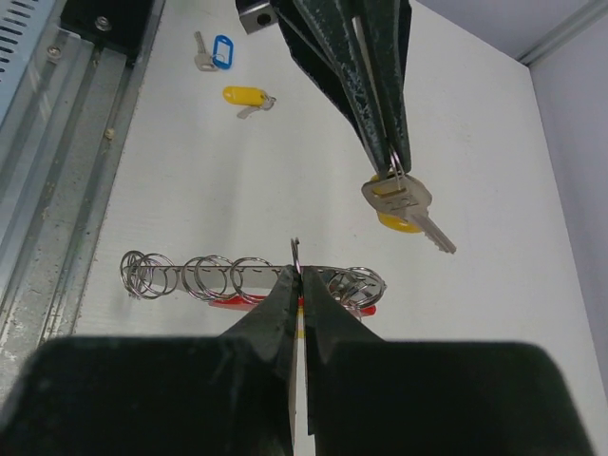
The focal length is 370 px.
In terms of distance to the camera, which is greater: the spot at x=497, y=271 or the spot at x=253, y=123?
the spot at x=497, y=271

In this picture, how far from the camera is the spot at x=251, y=319?
about 91 mm

Any idea how far the spot at x=497, y=271 is from the spot at x=478, y=184?
about 136 mm

Given 1400 mm, is the spot at x=478, y=184 nearer the camera than that?
yes

Range to the spot at x=298, y=389?
about 80 mm

whats closer to the camera the spot at x=450, y=17 or the spot at x=142, y=107
the spot at x=142, y=107

